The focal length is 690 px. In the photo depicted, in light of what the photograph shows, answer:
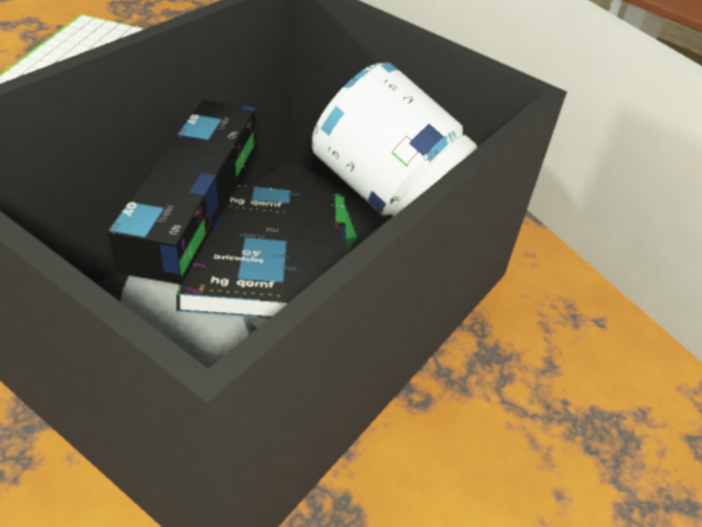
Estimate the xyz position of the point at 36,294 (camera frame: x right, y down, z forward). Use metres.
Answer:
(-0.176, 0.017, 0.399)

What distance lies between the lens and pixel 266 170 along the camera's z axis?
31.06 inches

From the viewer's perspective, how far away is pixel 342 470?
55.0 centimetres

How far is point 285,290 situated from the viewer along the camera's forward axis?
508 millimetres

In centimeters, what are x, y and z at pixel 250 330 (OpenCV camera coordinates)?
(-8.4, 5.6, 58.8)

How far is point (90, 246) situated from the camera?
2.063 feet

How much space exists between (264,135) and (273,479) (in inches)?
16.22

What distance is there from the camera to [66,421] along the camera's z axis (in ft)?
1.686

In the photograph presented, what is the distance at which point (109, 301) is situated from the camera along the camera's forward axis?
0.365m

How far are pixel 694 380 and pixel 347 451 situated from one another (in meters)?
0.340

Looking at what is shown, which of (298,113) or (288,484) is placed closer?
(288,484)

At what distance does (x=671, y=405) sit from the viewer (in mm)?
619

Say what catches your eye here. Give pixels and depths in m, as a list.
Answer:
- jar (387, 139): 0.477 m
- book (264, 251): 0.550 m
- box (184, 194): 0.508 m

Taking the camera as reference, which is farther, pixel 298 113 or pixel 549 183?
pixel 549 183

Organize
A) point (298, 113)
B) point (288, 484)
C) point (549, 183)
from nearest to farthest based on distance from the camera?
point (288, 484) < point (298, 113) < point (549, 183)

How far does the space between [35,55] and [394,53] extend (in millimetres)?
526

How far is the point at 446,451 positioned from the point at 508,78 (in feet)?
1.038

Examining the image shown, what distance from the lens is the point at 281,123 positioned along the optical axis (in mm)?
767
